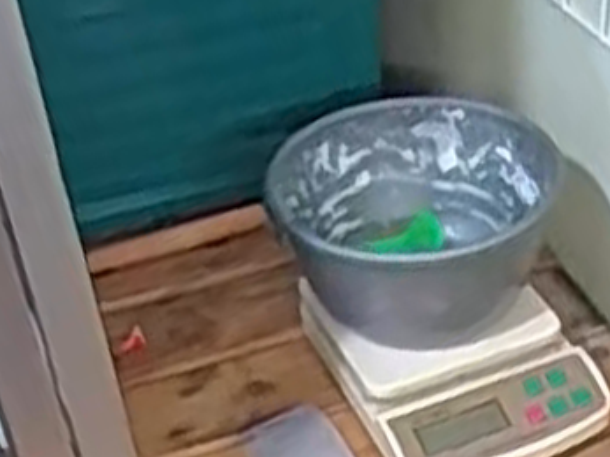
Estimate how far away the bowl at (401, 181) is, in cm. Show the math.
Edges: (264, 192), (558, 192)
True size ≈ 21.1 cm
Size in the image = 558 − 264 = 294 px
Focal length ≈ 1340 px
Distance = focal length × true size ÷ size in the image = 1340 × 21.1 ÷ 294 = 96.2 cm
